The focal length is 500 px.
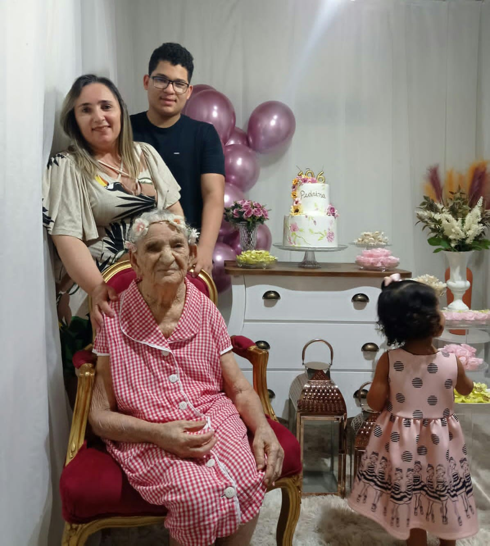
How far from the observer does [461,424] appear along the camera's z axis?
240 cm

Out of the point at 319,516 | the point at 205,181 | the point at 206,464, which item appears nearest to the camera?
the point at 206,464

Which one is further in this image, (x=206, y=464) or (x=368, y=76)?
(x=368, y=76)

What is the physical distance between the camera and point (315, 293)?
2.90 metres

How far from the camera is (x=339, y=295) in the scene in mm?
2906

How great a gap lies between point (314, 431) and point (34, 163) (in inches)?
72.2

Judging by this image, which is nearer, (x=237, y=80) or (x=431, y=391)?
(x=431, y=391)

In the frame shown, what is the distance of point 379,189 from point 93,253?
8.19 ft

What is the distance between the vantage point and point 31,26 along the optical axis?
1.79 metres

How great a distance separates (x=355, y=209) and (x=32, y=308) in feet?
9.01

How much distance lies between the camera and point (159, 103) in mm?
2646

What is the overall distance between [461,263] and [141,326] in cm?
206

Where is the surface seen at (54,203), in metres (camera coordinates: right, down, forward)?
(-0.78, -0.28, 2.05)

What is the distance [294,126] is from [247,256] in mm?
1239

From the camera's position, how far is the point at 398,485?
5.99ft

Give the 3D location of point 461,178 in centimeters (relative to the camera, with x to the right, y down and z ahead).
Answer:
(166, -73, 383)

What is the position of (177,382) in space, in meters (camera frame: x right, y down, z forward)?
(-0.24, 0.38, 1.74)

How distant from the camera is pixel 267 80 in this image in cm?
383

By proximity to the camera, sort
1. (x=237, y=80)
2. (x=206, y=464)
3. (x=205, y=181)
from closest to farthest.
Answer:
(x=206, y=464) < (x=205, y=181) < (x=237, y=80)

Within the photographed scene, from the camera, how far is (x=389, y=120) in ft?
12.7

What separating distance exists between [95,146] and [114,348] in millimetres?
970

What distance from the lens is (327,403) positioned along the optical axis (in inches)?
96.9

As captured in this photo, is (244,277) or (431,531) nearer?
(431,531)
